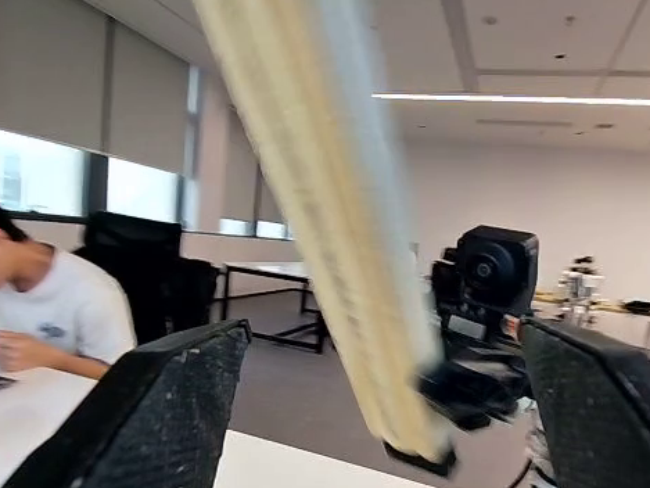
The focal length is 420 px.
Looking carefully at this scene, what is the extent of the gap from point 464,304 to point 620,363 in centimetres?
20.7

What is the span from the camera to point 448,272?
0.903 ft

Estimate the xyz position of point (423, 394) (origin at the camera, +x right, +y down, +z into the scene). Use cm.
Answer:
(4.4, 6.8, 17.9)

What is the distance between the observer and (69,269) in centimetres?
113.5

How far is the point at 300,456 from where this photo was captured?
2.209 feet

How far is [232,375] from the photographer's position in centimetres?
9.1

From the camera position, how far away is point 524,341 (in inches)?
3.53

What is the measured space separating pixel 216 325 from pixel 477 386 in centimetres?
13.6

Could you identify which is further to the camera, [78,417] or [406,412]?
[406,412]

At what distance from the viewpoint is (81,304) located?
3.699ft

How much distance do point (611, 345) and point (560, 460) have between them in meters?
0.025

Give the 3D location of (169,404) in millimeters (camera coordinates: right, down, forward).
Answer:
(-24, 25, 67)

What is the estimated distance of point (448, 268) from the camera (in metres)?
0.278

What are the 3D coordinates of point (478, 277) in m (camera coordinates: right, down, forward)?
(0.098, 0.021, 0.259)

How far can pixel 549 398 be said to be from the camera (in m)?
0.076

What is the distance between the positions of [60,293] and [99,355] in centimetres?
17.6

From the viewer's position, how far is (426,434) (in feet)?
0.615

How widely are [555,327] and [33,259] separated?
4.055 ft
